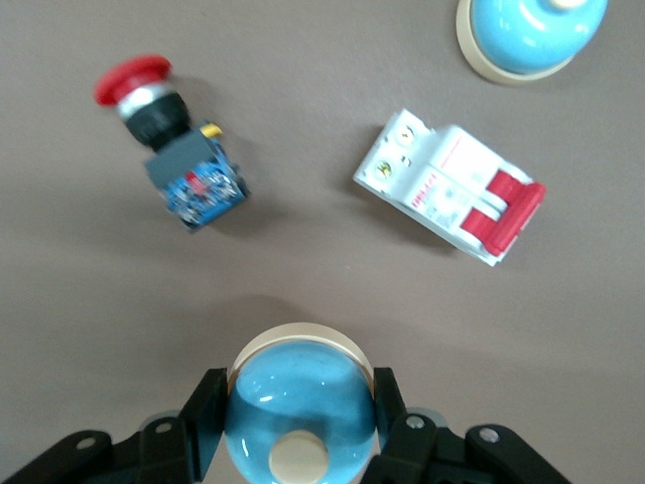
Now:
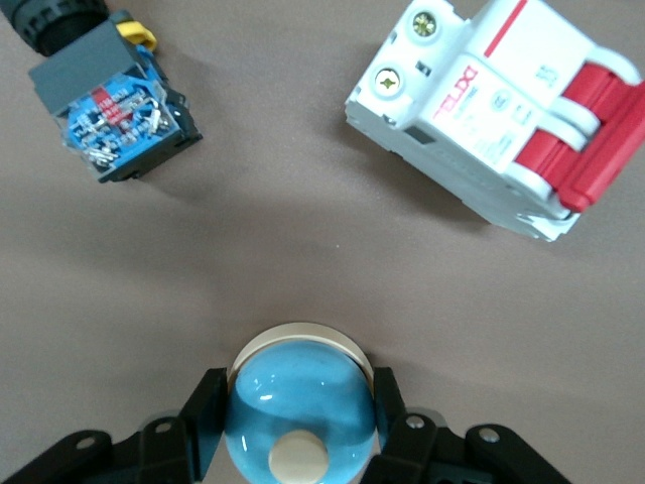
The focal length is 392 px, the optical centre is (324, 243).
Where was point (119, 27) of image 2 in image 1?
[202, 130]
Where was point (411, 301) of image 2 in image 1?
[402, 305]
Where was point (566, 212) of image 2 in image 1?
[491, 255]
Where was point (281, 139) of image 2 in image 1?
[307, 193]
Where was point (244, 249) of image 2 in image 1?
[281, 271]
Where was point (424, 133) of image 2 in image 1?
[407, 207]
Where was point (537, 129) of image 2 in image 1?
[472, 208]
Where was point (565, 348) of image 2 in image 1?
[513, 335]
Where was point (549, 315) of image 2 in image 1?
[501, 311]
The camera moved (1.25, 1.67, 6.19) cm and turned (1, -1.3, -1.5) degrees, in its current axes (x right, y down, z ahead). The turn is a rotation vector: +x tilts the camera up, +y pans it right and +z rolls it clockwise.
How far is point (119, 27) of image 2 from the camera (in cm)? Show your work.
In image 1: (202, 130)
Lens distortion: small
Corrected for the turn = (202, 130) rotated by (-1, 1.3, 1.5) degrees = (215, 135)
Disparity in y = 135 - 27 = 108 px
Pixels from centre = 135 - 243 = -108 px
Depth = (focal length * move down - pixels from centre * move ahead) / disparity = (392 * 1.67 - (-108) * 6.19) / 108 = (654.64 - (-668.52)) / 108 = 1323.16 / 108 = 12.3 cm
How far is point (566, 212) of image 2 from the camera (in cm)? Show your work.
In image 1: (491, 255)
Lens distortion: small
Corrected for the turn = (491, 255) rotated by (-1, 1.3, 1.5) degrees = (501, 267)
Disparity in x = 501 - 566 = -65 px
Pixels from centre = 501 - 324 = 177 px
Depth = (focal length * move right - pixels from centre * move ahead) / disparity = (392 * 1.25 - 177 * 6.19) / (-65) = (490 - 1095.63) / (-65) = -605.63 / (-65) = 9.3 cm
